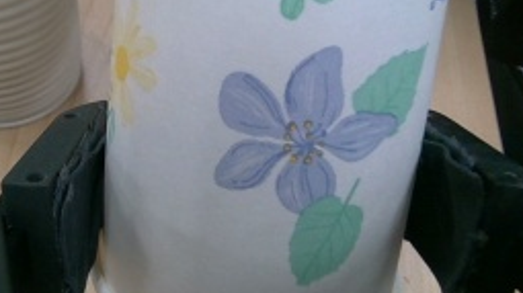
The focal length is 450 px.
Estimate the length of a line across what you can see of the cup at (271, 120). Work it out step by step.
Actual size ≈ 5.3 cm
Endpoints: (111, 109), (422, 132)
Apparent size = sqrt((422 - 111)^2 + (132 - 109)^2) = 312 px
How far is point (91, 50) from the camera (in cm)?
22.7
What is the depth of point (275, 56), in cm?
6.3
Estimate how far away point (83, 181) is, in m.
0.08
